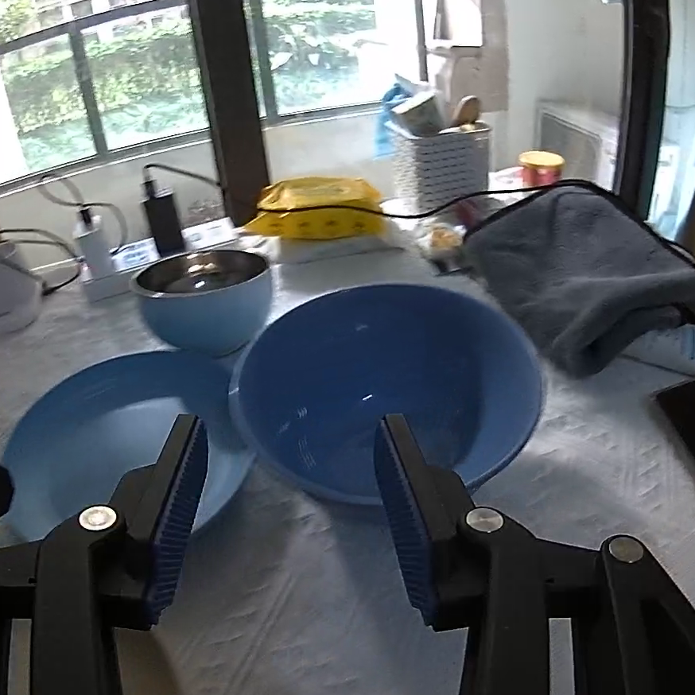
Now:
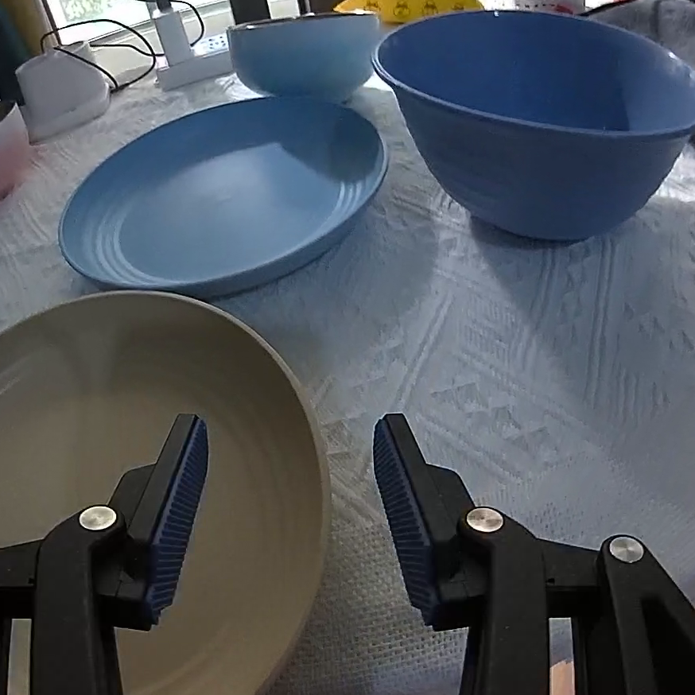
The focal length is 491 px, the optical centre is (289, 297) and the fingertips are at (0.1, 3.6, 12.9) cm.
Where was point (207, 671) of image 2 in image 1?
out of view
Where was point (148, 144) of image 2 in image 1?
[70, 389]
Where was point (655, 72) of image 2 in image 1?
[509, 360]
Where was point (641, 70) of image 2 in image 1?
[497, 354]
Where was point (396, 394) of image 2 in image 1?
[248, 649]
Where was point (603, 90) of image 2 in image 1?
[459, 372]
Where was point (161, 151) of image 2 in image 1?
[81, 396]
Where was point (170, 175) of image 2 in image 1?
[87, 420]
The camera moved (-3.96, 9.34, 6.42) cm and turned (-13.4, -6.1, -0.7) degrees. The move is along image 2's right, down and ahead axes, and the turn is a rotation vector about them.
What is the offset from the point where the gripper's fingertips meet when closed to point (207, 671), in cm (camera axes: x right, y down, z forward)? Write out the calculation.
Same point in image 1: out of view, so can't triangulate
Depth by eye ≈ 11.2 cm
Right of the camera ≈ -2.4 cm
Down from the camera ≈ 11.0 cm
From the fingertips = (right, down, depth) - fingertips = (-2.4, 11.0, 11.2) - (0.1, 3.6, 12.9) = (-2.5, 7.4, -1.7) cm
Between the fingers? no
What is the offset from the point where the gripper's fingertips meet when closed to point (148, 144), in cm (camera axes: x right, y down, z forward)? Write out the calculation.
Same point in image 1: (70, 389)
Lens distortion: too large to triangulate
Depth by eye ≈ 32.8 cm
Right of the camera ≈ -10.0 cm
Down from the camera ≈ -10.9 cm
From the fingertips = (right, down, depth) - fingertips = (-10.0, -10.9, 32.8) - (0.1, 3.6, 12.9) = (-10.1, -14.5, 19.9) cm
Between the fingers? no
